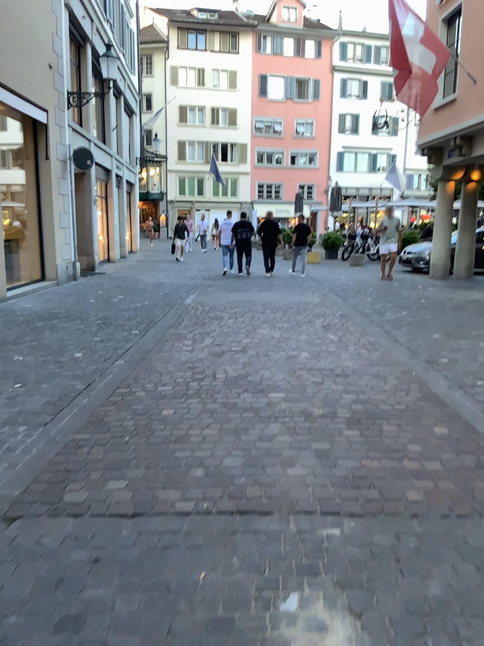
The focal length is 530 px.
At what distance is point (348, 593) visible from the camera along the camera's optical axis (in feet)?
6.01

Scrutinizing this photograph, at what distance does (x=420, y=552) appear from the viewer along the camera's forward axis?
208cm

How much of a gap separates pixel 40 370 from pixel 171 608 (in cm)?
335

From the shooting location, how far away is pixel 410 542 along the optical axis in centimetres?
216

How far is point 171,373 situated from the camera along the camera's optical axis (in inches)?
185

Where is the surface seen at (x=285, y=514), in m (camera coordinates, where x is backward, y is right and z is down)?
(-2.37, 0.19, 0.88)

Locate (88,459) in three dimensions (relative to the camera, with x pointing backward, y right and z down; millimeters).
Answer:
(-2982, -854, 800)

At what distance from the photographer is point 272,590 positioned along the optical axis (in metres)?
1.85

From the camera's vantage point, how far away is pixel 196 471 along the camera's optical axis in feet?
9.17

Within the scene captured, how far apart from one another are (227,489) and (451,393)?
7.74 feet

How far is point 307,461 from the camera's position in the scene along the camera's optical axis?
290cm

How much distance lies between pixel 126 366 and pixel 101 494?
8.15 feet

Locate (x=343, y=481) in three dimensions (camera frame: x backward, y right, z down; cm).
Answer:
(-268, 51, 83)

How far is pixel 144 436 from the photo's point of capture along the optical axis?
3.30 meters

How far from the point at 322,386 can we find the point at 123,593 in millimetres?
2699

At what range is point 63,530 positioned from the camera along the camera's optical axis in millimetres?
2262

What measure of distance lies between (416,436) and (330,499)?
3.37 feet
